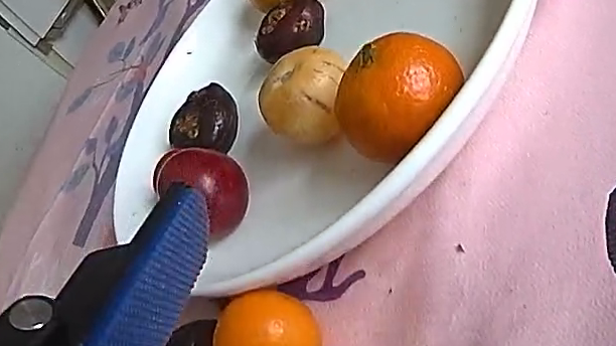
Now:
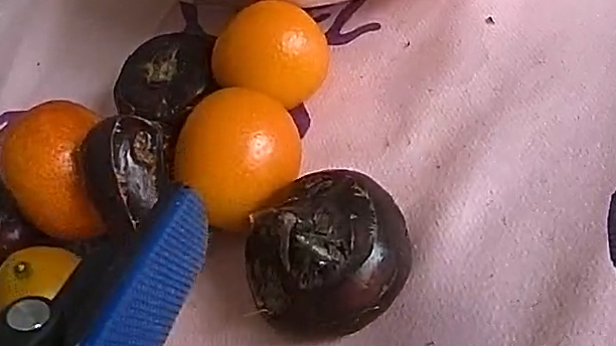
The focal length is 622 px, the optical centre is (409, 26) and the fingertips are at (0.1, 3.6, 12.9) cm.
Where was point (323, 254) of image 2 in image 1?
out of view
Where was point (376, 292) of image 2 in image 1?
out of view
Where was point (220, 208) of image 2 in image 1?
out of view
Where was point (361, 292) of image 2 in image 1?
out of view
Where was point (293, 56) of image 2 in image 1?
[278, 345]
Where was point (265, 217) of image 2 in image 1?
out of view
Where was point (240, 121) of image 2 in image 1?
out of view
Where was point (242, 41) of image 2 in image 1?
[232, 340]
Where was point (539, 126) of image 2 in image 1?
out of view
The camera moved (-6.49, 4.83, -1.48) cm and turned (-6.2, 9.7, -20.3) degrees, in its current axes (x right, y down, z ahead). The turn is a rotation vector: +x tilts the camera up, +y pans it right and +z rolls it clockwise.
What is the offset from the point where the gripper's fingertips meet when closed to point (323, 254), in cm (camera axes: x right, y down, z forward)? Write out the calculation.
In image 1: out of view, so can't triangulate
Depth by eye: about 13.3 cm
Right of the camera: about -1.9 cm
Down from the camera: about 5.1 cm
From the fingertips = (right, down, depth) - fingertips = (-1.9, 5.1, 13.3) - (0.1, 3.6, 12.9) = (-2.0, 1.5, 0.4) cm
Between the fingers? maybe
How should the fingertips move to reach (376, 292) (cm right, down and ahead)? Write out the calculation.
In image 1: out of view, so can't triangulate
Depth by eye: about 13.4 cm
Right of the camera: about -0.8 cm
Down from the camera: about 6.1 cm
From the fingertips = (right, down, depth) - fingertips = (-0.8, 6.1, 13.4) - (0.1, 3.6, 12.9) = (-0.9, 2.5, 0.5) cm
Between the fingers? no
